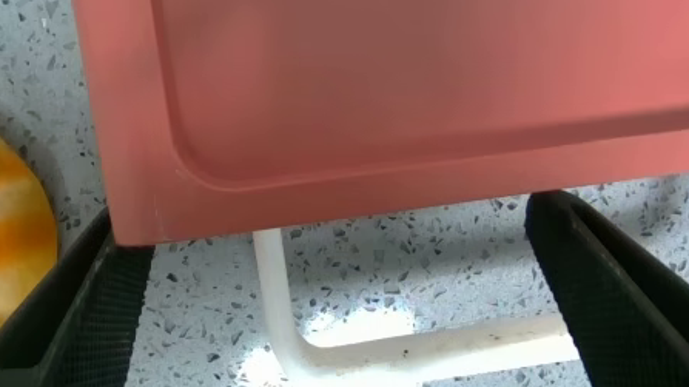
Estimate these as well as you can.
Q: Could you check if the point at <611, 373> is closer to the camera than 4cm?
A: Nope
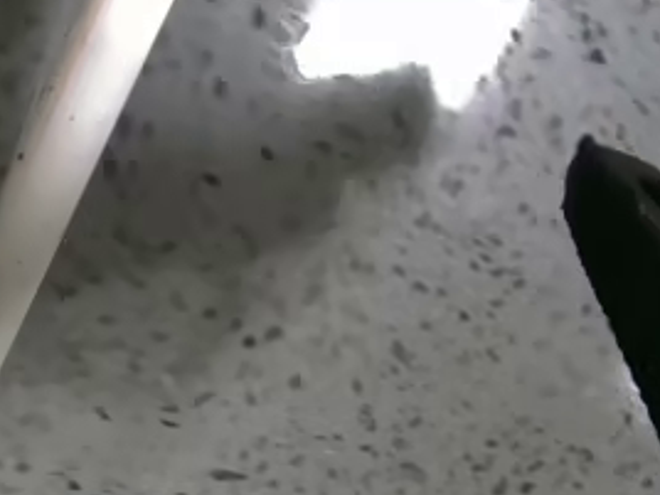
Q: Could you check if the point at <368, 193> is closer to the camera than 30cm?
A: Yep
